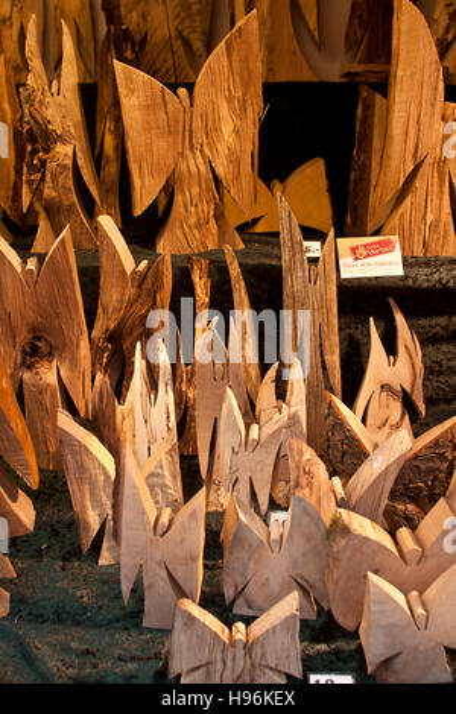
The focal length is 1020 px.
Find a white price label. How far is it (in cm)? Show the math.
Location: (332, 679)
Edges: (309, 678), (354, 681)
Size in the image = √((354 - 309)² + (681 - 678)²) = 45 px
Physical size ≈ 4.1 cm
Depth = focal length × physical size / size in the image = 1020 × 4.1 / 45 = 92.9 cm
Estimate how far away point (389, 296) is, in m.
1.242
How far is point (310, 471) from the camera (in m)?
0.982
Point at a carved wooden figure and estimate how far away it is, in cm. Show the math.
Location: (318, 318)
Edges: (278, 196), (321, 451)
Size in the image = √((321 - 278)² + (451 - 196)²) = 259 px
Physical size ≈ 29.7 cm
Depth = focal length × physical size / size in the image = 1020 × 29.7 / 259 = 117.0 cm
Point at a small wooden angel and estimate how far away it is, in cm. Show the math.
Location: (236, 646)
Edges: (171, 649), (298, 643)
Size in the image = √((298 - 171)² + (649 - 643)²) = 127 px
Physical size ≈ 11.0 cm
Depth = focal length × physical size / size in the image = 1020 × 11.0 / 127 = 88.3 cm
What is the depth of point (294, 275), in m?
1.165
